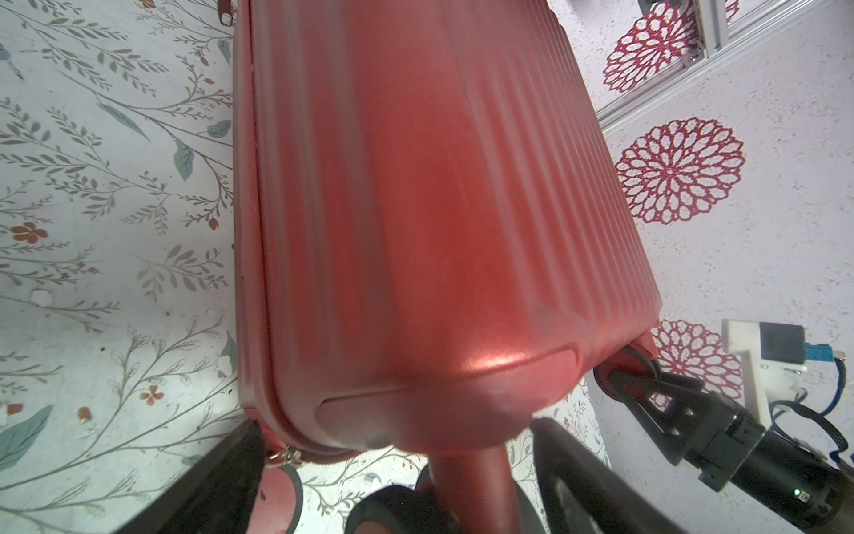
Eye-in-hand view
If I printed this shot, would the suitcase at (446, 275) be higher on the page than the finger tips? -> Yes.
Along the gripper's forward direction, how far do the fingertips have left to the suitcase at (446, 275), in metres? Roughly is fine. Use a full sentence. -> Looking down the gripper's axis, the fingertips are behind the suitcase at (446, 275) by 0.01 m.
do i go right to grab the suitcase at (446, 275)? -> yes
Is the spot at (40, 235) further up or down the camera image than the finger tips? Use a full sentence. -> The spot at (40, 235) is further up in the camera image.
